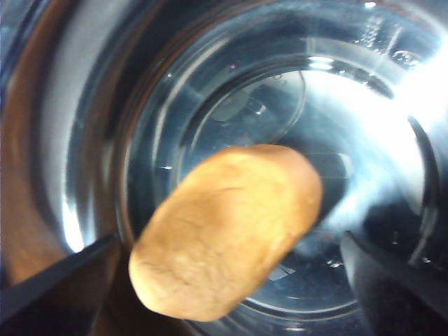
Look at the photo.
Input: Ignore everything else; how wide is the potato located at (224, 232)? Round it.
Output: 5 cm
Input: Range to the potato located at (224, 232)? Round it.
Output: 11 cm
